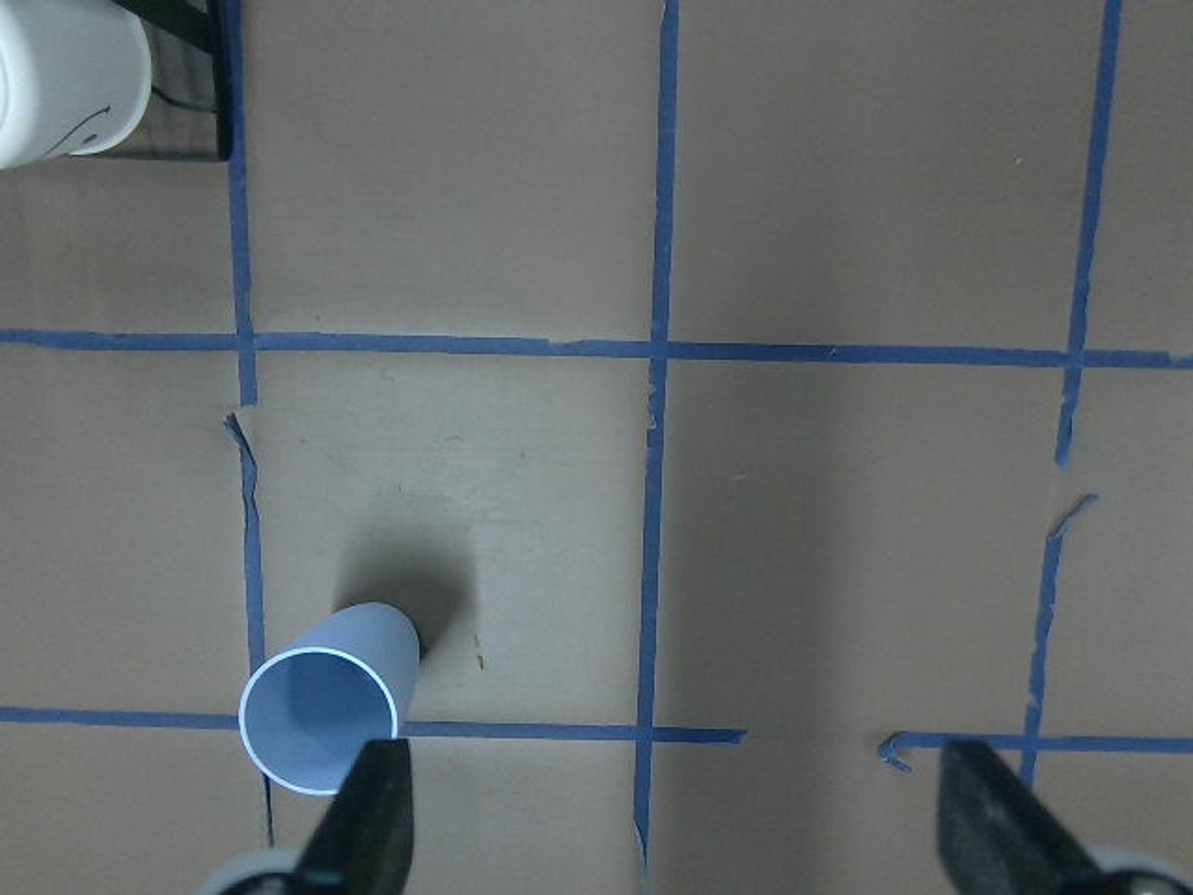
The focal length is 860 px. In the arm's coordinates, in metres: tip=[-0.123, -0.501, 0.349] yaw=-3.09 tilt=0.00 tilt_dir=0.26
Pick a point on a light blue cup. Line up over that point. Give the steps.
Light blue cup: at (332, 694)
Spot straight below the gripper: (629, 478)
Error right in the picture ≈ -0.177 m
Error up in the picture ≈ -0.122 m
Picture right, in the arm's axes = (cos(yaw), sin(yaw)) = (cos(-3.09), sin(-3.09)) = (-0.999, -0.052)
Picture up, in the arm's axes = (-sin(yaw), cos(yaw)) = (0.052, -0.999)
Move = error right × picture right + error up × picture up = -0.177 × (-0.999, -0.052) + (-0.122) × (0.052, -0.999) = (0.170, 0.131) m
Target = tip + move = (-0.123, -0.501) + (0.170, 0.131) = (0.047, -0.370) m
Distance to move = √(0.170² + 0.131²) = 0.215 m
Lined up already (within 0.02 m)? 0.215 ≥ 0.02, so no
